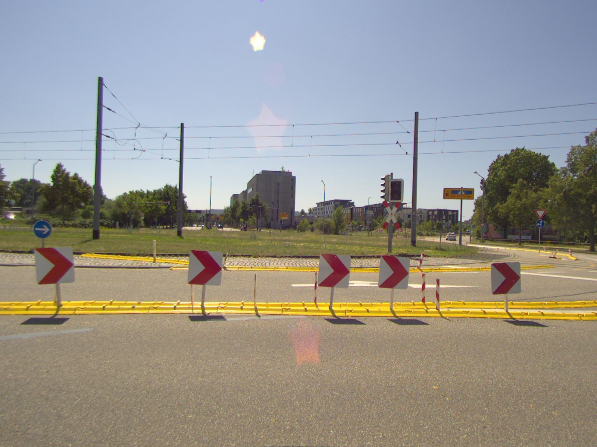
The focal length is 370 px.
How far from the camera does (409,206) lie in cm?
1618

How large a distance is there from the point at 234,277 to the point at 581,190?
4913cm

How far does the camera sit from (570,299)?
7121 millimetres

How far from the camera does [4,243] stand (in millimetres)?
12008

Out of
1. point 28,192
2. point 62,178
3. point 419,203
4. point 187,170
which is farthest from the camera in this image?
point 62,178

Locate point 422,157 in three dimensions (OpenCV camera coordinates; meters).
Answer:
(8.24, -4.23, 24.29)

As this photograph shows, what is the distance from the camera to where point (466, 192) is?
84.2 ft

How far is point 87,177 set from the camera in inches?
2499

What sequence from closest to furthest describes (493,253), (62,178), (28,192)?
(493,253) → (28,192) → (62,178)

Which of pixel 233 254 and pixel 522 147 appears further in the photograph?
pixel 522 147

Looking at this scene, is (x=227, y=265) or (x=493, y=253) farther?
(x=493, y=253)

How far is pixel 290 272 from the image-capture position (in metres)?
9.01

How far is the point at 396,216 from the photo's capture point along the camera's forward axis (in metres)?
16.3

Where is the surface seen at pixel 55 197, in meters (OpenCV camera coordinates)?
(-38.86, -4.00, 58.92)

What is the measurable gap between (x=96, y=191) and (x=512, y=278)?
226 ft

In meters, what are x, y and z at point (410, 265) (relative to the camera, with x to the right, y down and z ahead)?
(1.84, 0.67, 6.01)

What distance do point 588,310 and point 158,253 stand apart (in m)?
10.2

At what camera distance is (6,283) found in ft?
21.7

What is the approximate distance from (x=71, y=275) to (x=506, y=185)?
73128 millimetres

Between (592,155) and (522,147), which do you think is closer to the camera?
(592,155)

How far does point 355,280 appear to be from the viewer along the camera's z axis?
19.5 feet

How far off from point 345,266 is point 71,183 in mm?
65826

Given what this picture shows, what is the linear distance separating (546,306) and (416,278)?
7.65 feet
